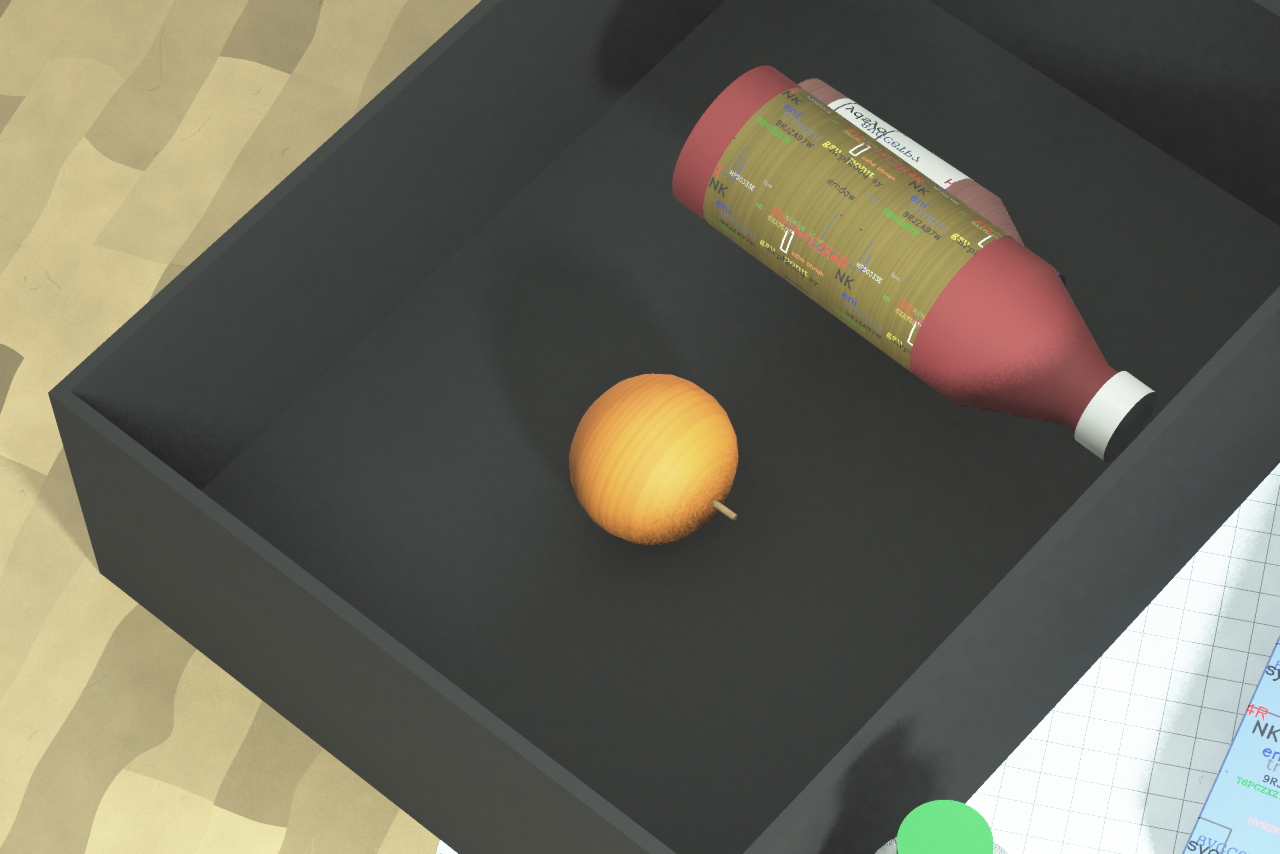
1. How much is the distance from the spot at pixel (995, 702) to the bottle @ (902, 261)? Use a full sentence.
Going straight from the spot at pixel (995, 702) to the bottle @ (902, 261) covers 0.16 m.
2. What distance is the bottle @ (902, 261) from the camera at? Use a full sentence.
The range from the camera to the bottle @ (902, 261) is 1.49 m.
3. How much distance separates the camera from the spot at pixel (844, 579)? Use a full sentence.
The distance from the camera to the spot at pixel (844, 579) comes out to 1.52 m.
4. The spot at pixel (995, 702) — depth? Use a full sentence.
In this image, the depth of the spot at pixel (995, 702) is roughly 1.44 m.
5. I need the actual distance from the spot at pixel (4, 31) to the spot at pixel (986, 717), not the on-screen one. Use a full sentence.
The distance of the spot at pixel (4, 31) from the spot at pixel (986, 717) is about 0.51 m.
